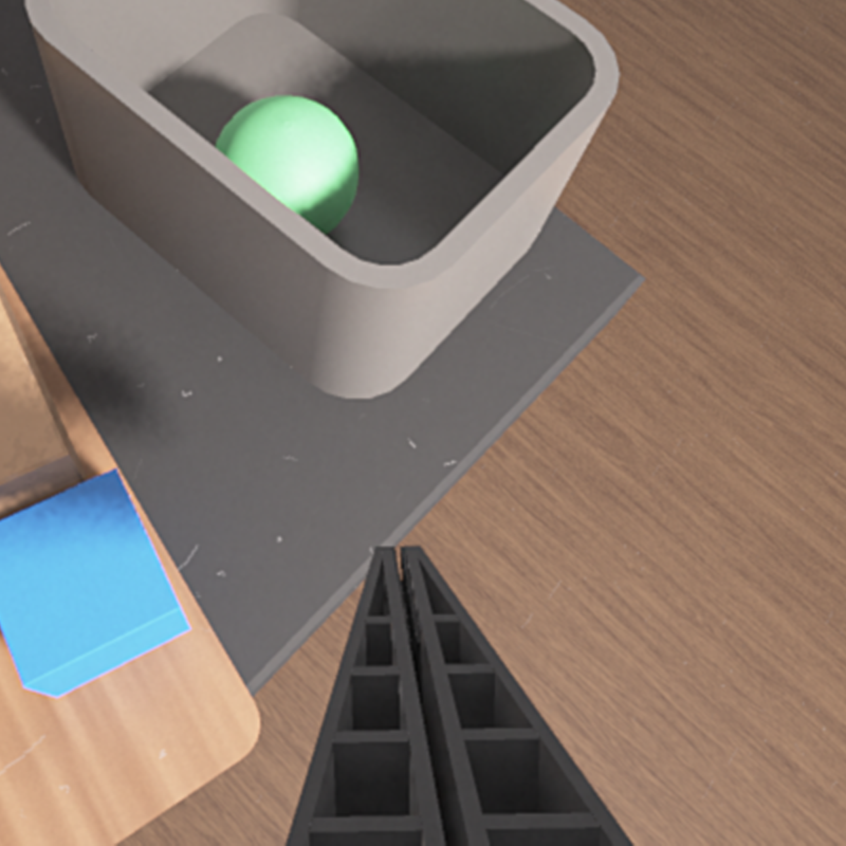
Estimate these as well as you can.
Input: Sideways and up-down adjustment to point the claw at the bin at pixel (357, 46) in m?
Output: 0.004 metres left and 0.103 metres up.
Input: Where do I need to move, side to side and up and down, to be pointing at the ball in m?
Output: 0.021 metres left and 0.072 metres up.
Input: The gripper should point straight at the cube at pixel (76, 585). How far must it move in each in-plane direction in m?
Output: 0.065 metres left and 0.013 metres down.
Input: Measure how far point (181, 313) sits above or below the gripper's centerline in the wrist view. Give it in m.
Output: 0.029 metres up.
